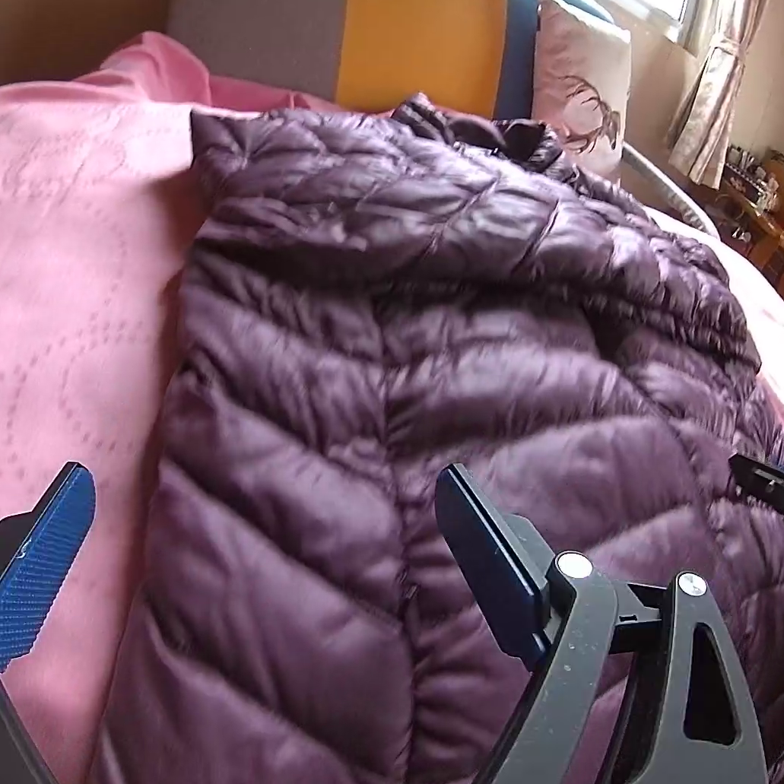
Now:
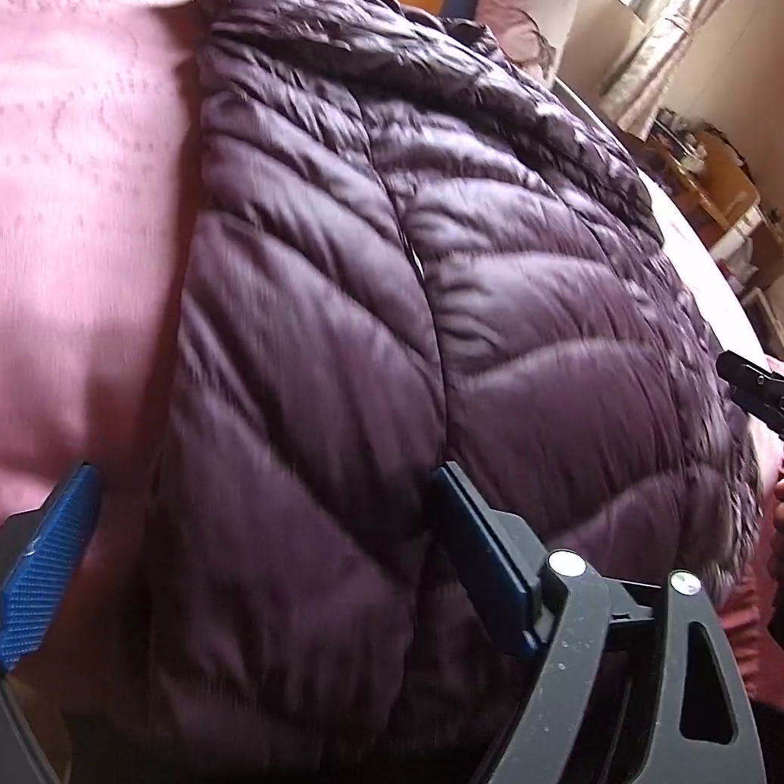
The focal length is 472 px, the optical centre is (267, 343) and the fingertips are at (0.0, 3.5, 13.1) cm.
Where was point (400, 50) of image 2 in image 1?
[435, 228]
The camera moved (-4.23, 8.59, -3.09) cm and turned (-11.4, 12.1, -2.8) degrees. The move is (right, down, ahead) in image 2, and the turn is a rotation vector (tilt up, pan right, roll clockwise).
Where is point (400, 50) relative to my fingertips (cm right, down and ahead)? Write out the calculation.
Match in image 1: (435, 228)
Lens distortion: too large to triangulate
Estimated depth ≈ 24.3 cm
Right of the camera ≈ 8.2 cm
Down from the camera ≈ -18.2 cm
From the fingertips = (right, down, depth) - fingertips = (8.2, -18.2, 24.3) - (0.0, 3.5, 13.1) = (8.2, -21.7, 11.2) cm
Would closing now pinch that exact spot? no
